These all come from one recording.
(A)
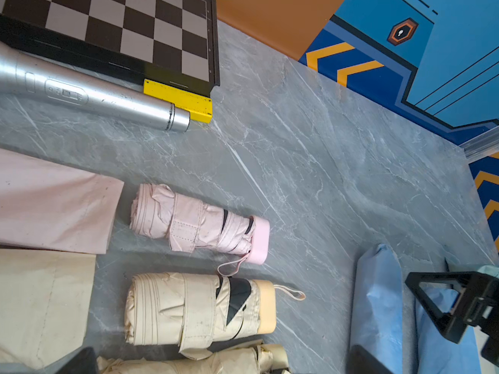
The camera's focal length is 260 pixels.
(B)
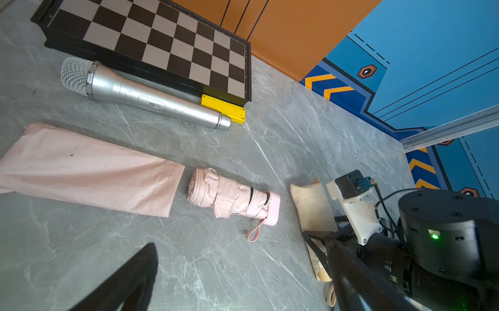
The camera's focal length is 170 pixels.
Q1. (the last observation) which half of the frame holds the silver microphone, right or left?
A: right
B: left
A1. B

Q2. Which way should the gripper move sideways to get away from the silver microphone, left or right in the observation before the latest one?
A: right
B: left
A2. A

